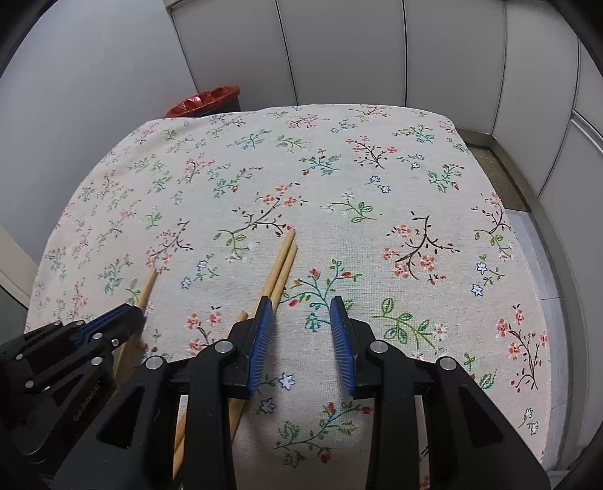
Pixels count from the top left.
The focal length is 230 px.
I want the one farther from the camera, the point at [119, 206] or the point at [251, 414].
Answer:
Probably the point at [119, 206].
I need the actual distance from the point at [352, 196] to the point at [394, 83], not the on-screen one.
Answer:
72.9 cm or so.
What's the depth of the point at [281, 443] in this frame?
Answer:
The camera is 8.8 cm from the point at [281, 443].
